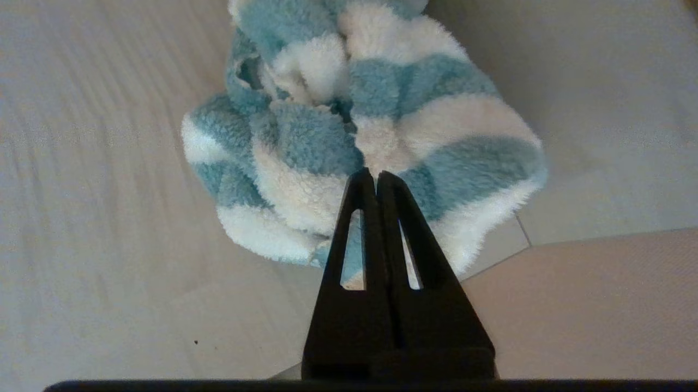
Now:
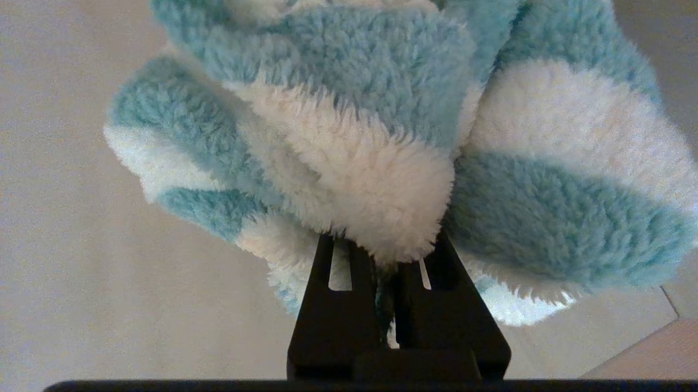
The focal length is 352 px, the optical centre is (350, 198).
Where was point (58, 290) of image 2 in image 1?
[80, 212]
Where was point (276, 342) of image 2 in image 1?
[242, 253]
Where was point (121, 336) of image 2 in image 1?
[128, 246]
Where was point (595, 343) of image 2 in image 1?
[473, 261]
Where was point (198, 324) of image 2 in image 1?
[185, 239]
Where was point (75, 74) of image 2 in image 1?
[90, 53]
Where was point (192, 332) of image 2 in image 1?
[181, 245]
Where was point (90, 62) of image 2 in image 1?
[101, 44]
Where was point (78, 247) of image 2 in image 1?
[95, 182]
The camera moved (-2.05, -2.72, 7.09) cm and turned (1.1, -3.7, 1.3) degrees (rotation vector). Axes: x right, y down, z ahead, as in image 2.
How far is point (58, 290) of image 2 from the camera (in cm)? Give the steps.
In image 1: (80, 212)
Lens distortion: small
Without the rotation = (80, 212) rotated by (-1.1, 3.7, -1.3) degrees = (115, 224)
Parallax in y = 224 − 290 = -66 px
Pixels from centre = 224 − 198 = 26 px
Depth = (focal length × move down − pixels from centre × move ahead) / parallax = (352 × (-2.72) − 26 × 7.09) / (-66) = (-957.44 − 184.34) / (-66) = -1141.78 / (-66) = 17.3 cm
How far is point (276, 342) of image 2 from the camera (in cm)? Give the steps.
In image 1: (242, 253)
Lens distortion: small
Without the rotation = (242, 253) rotated by (-1.1, 3.7, -1.3) degrees = (267, 261)
Parallax in y = 261 − 342 = -81 px
Pixels from centre = 261 − 198 = 63 px
Depth = (focal length × move down − pixels from centre × move ahead) / parallax = (352 × (-2.72) − 63 × 7.09) / (-81) = (-957.44 − 446.67) / (-81) = -1404.11 / (-81) = 17.3 cm
